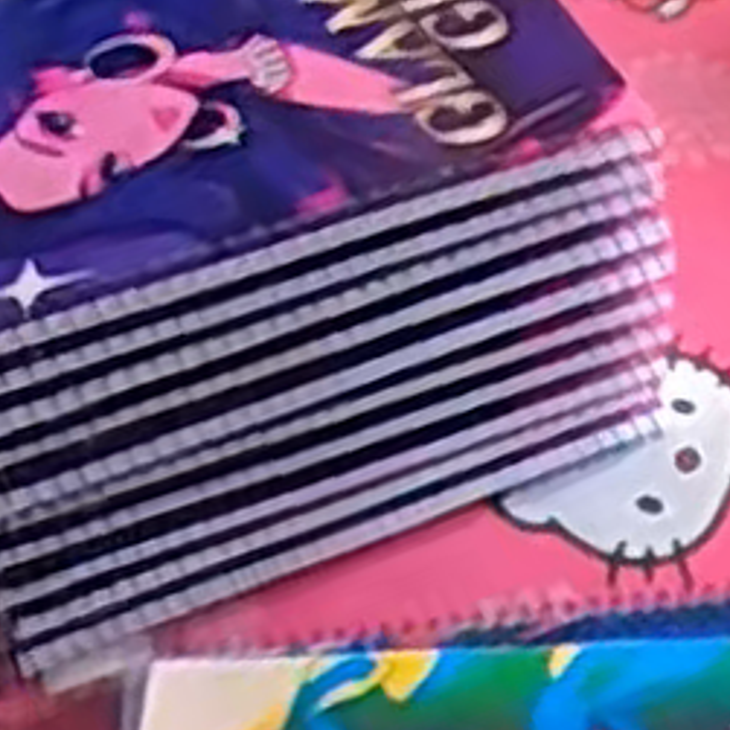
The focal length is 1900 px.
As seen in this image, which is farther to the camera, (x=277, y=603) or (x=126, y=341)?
(x=277, y=603)

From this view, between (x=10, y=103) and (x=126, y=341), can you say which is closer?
(x=126, y=341)

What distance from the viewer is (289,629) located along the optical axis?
53.2 cm

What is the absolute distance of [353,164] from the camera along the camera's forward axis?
0.490 m

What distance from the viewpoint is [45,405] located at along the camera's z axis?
0.478 metres

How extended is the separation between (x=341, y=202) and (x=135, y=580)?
4.92 inches

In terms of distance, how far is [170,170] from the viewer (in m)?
0.491

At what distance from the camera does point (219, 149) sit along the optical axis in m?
0.499

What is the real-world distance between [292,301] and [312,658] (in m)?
0.099

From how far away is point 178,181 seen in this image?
488 mm

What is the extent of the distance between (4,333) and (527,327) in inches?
5.70

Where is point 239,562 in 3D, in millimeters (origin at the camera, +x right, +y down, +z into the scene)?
(-34, 54, 538)

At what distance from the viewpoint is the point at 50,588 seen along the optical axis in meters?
0.521

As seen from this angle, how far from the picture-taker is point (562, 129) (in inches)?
19.12

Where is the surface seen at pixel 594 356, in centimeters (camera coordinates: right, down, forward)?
(6.5, -0.2, 53.6)

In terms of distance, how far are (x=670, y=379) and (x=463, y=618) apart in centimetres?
10.6

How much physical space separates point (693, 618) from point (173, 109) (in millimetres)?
196

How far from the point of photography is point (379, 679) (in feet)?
1.659

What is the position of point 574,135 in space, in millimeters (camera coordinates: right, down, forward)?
(54, -59, 484)

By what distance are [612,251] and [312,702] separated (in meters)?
0.142
